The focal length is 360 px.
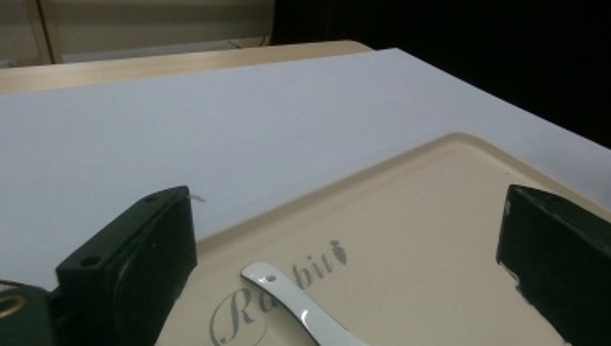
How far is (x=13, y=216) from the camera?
8.28 inches

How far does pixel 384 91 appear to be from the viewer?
0.481m

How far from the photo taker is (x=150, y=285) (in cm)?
7.3

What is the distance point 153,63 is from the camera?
45.4 cm

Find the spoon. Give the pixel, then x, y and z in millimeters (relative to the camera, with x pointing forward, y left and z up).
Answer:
(325, 335), at (187, -10, -86)

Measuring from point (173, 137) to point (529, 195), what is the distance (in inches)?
10.84

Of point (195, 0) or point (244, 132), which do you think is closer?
point (244, 132)

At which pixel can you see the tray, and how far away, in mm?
(457, 229), 279 mm

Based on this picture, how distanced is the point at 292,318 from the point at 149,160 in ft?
0.539

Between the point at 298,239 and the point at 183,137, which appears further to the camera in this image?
the point at 183,137

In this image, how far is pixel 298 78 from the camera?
45.8 centimetres

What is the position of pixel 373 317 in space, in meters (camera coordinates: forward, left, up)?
(0.202, -0.039, -0.083)

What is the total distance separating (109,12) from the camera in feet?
4.175

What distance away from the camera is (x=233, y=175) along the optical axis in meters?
0.280

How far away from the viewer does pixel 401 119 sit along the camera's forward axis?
42.3 cm

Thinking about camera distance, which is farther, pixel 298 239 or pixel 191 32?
pixel 191 32

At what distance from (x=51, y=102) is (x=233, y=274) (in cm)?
23.3

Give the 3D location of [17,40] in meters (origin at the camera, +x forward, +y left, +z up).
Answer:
(1.116, 0.887, 0.408)

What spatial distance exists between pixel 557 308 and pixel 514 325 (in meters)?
0.176
